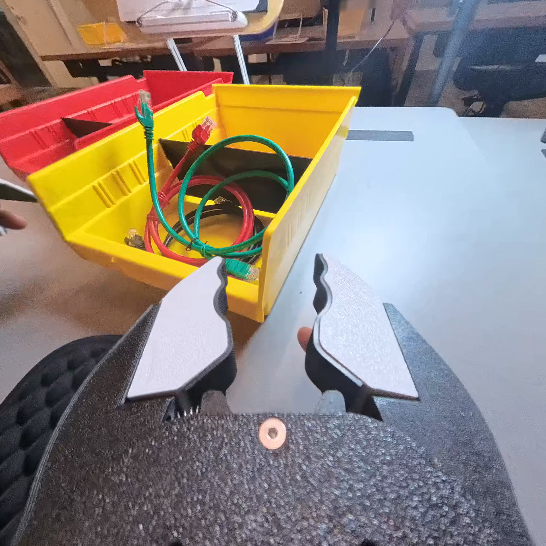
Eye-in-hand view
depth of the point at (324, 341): 7.5 cm
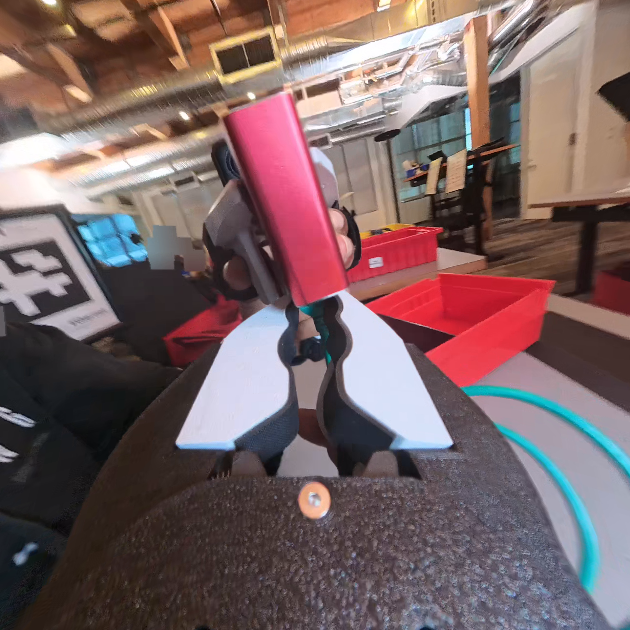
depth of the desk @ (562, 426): 29.9 cm
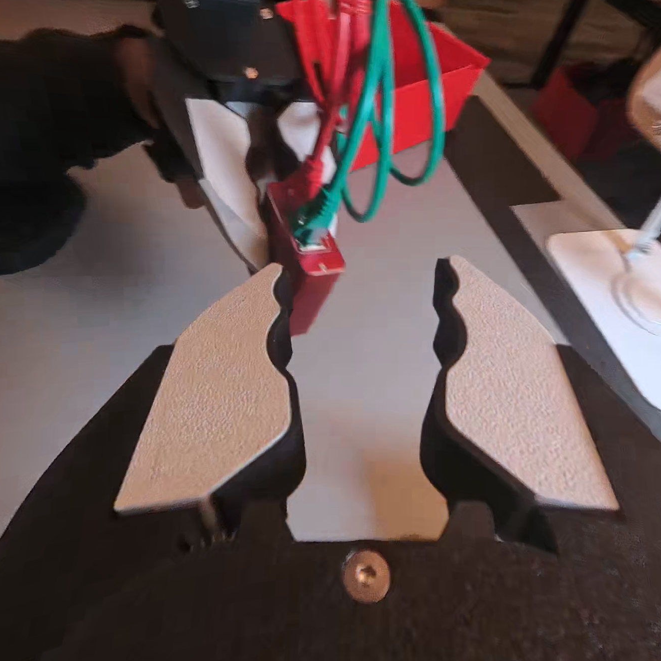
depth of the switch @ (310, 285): 18.9 cm
